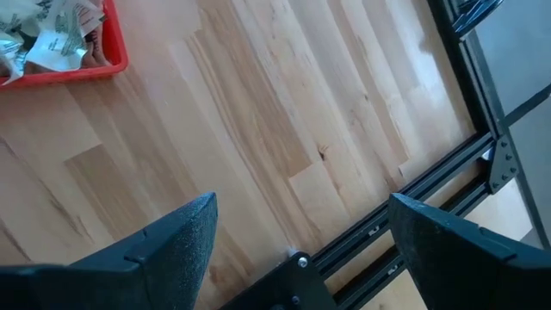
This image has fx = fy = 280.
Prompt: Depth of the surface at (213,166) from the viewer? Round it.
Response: 27 cm.

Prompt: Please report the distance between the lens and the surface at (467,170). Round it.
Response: 37 cm.

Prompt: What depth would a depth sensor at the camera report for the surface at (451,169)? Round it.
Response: 35 cm.

